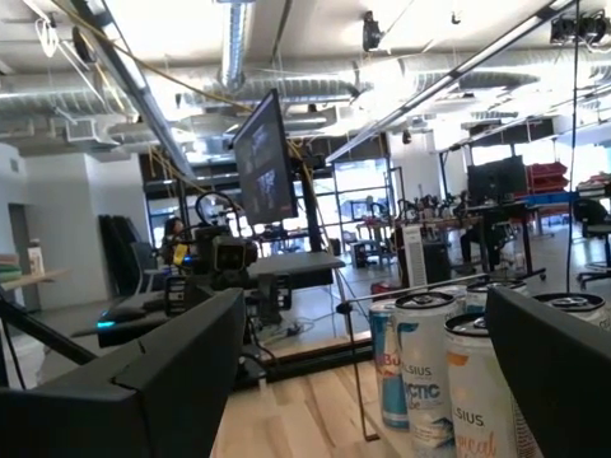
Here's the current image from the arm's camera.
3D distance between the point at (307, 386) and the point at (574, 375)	2.3 feet
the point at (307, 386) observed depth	2.3 feet
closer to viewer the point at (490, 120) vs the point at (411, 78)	the point at (411, 78)
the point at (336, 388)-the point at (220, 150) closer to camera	the point at (336, 388)
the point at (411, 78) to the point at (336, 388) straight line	14.5 feet
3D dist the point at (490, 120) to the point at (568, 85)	3.3 feet
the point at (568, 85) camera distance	16.2 feet
